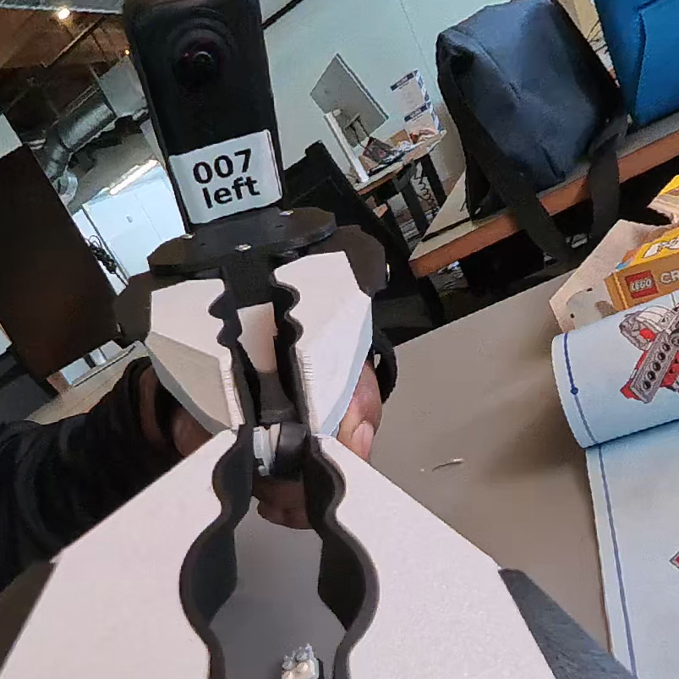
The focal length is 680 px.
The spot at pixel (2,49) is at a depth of 531 cm.
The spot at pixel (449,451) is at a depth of 43 cm.
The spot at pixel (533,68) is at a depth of 116 cm.
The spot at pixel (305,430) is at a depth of 15 cm.
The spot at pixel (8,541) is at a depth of 39 cm.
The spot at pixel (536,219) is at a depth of 110 cm.
